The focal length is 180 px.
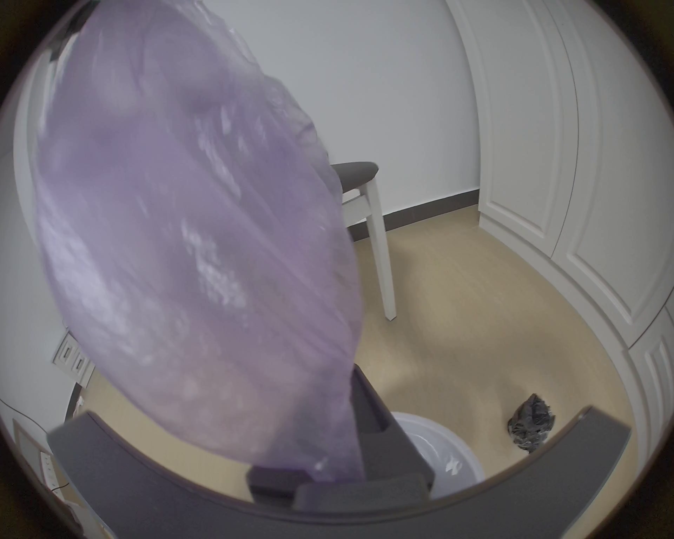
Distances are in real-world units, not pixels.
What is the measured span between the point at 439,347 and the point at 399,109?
90.0 centimetres

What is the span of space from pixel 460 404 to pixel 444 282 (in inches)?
15.37

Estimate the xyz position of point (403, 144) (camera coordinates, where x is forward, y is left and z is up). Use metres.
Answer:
(0.682, -0.299, 0.555)

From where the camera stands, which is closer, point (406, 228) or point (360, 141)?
point (360, 141)

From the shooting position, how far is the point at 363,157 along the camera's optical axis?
0.706 meters

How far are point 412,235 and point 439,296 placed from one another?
393 mm

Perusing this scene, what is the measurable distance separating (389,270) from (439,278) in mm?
297

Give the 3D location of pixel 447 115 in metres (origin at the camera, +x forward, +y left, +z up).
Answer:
(0.600, -0.514, 0.711)

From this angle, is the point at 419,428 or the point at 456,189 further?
the point at 456,189

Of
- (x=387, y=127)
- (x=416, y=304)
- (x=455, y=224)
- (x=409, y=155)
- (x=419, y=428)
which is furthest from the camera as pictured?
(x=455, y=224)

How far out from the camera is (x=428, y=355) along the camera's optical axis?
1.371ft

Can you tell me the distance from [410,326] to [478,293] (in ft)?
0.844

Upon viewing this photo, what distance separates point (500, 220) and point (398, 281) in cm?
50.5

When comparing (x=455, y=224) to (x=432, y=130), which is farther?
(x=455, y=224)

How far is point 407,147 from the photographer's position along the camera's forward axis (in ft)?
2.264

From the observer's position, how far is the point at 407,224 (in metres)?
0.916

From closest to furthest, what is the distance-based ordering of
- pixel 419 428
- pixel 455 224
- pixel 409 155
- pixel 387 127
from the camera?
pixel 419 428, pixel 387 127, pixel 409 155, pixel 455 224

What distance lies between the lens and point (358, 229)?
905 mm

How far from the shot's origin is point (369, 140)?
0.666 meters

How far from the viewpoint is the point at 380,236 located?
36.7cm

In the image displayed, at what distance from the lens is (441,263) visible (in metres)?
0.648

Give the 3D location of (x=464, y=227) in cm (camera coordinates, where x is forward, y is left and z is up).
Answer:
(76.5, -63.0, 20.7)

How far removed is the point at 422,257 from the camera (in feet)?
2.317
